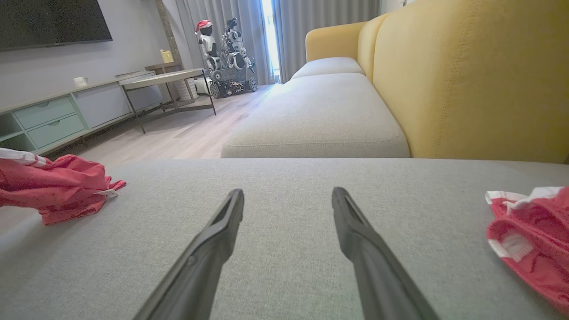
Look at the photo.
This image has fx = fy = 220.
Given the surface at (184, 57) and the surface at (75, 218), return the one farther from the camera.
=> surface at (184, 57)
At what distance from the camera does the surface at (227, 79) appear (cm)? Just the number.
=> 326
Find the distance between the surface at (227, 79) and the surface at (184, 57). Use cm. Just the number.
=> 96
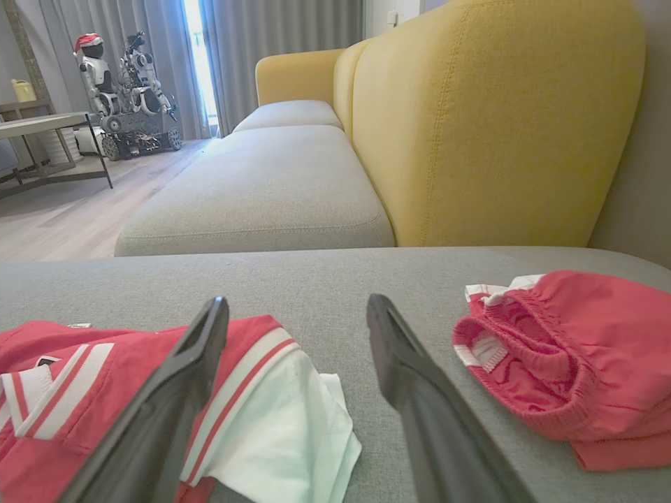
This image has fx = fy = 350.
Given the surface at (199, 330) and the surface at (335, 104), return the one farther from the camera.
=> surface at (335, 104)
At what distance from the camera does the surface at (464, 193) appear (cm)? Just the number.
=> 57
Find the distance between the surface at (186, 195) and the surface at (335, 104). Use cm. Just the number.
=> 194
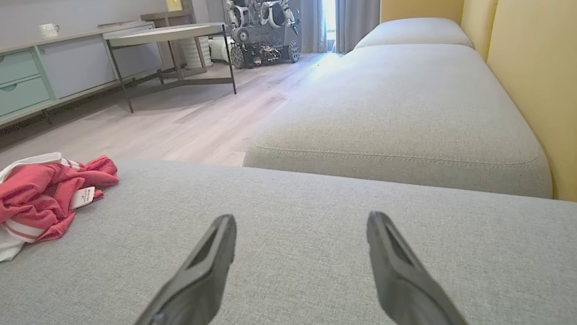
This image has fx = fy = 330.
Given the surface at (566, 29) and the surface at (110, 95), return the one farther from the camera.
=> surface at (110, 95)
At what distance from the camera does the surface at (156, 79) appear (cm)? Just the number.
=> 316
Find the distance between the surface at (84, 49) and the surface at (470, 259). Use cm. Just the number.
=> 270
